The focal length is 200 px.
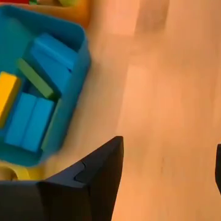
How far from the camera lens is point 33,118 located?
30.3cm

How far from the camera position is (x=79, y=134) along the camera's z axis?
307 millimetres

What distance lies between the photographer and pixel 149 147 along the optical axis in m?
0.287

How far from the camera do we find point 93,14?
1.100 feet

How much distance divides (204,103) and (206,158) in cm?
8.2

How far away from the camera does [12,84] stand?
0.985 feet

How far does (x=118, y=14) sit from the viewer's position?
0.329m

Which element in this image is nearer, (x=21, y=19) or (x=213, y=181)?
(x=213, y=181)

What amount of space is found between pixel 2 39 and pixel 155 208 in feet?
1.037

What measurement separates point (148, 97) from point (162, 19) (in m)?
0.133

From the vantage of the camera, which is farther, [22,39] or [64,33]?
[22,39]

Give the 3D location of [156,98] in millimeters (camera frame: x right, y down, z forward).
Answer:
(71, -18, 297)

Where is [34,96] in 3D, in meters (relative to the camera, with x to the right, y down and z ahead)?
(-0.107, -0.020, 0.307)

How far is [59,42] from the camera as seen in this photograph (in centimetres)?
30.5

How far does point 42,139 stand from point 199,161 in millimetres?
229

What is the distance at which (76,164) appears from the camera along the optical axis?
0.245ft
